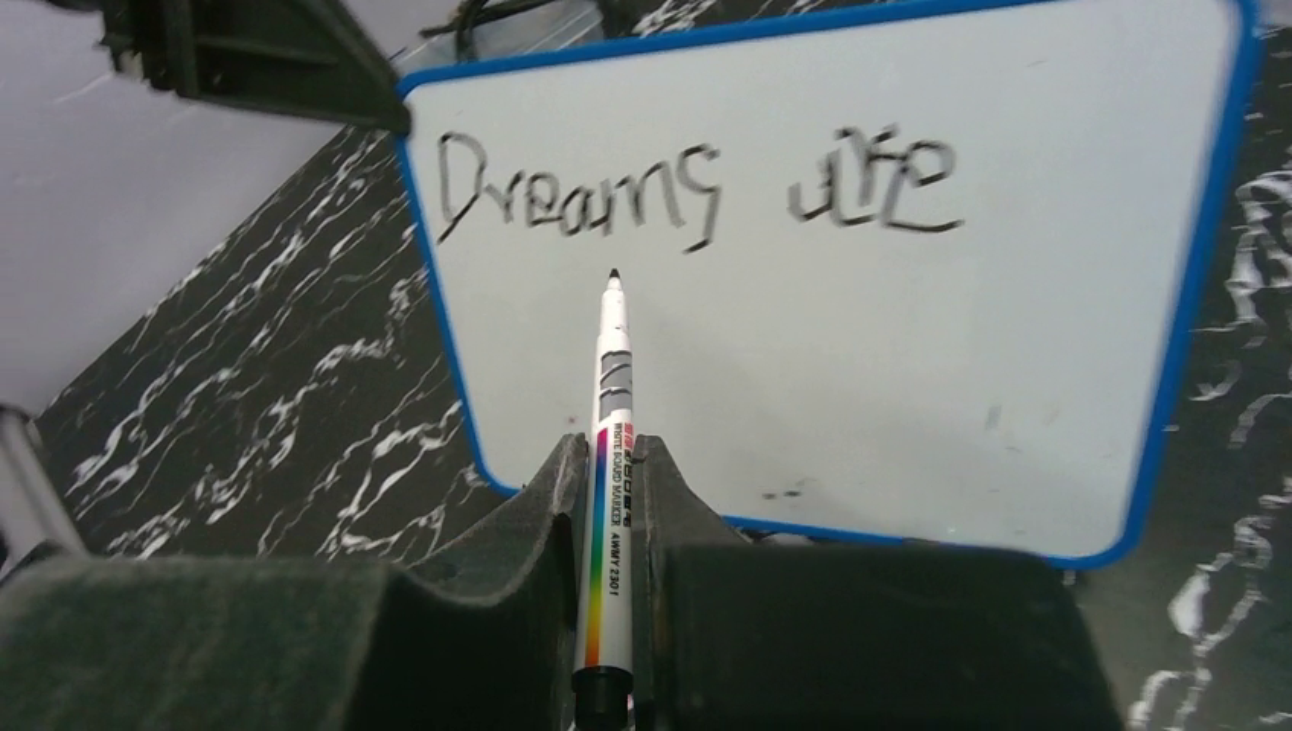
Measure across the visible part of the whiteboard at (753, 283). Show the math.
Actual size ~ 30.0 cm
Opposite edges: (431, 283), (1198, 283)
Apparent size = 1198 - 431 = 767 px
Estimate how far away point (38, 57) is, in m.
0.52
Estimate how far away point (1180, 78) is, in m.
0.18
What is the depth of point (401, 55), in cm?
72.7
